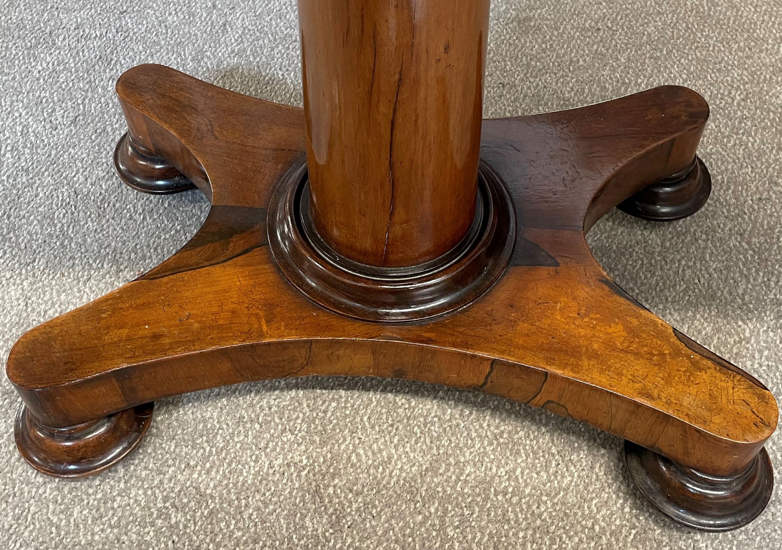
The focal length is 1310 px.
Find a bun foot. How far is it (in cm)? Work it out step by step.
Location: (701, 491)
Opposite edges: (631, 477), (767, 503)
Size in pixels = √((767 - 631)² + (503 - 477)²) = 138 px
Physical size ≈ 10.3 cm
Distance from the camera = focal length · physical size / size in pixels = 1310 · 10.3 / 138 = 97.8 cm
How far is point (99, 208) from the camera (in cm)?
118.9
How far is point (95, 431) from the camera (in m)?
0.998
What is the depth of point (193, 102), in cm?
112.4
